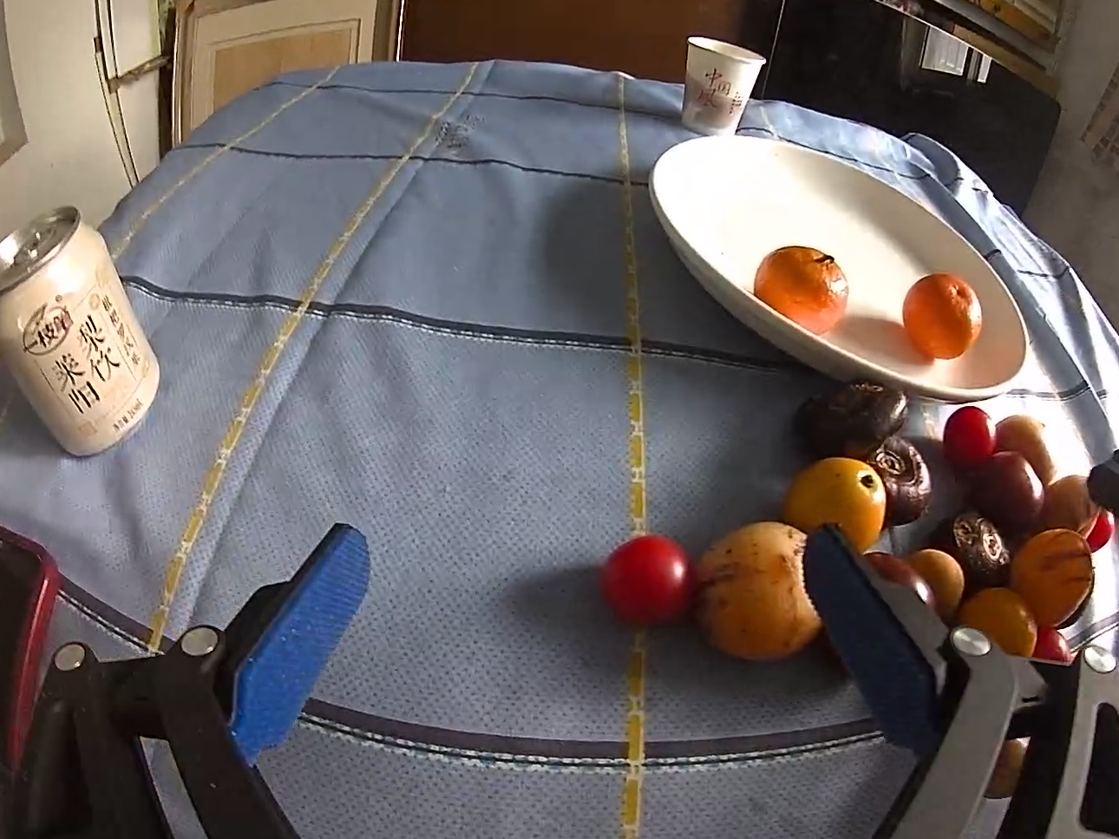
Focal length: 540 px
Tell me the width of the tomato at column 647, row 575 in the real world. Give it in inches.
1.0 inches.
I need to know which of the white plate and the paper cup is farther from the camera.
The paper cup.
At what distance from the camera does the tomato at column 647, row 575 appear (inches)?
5.7 inches.
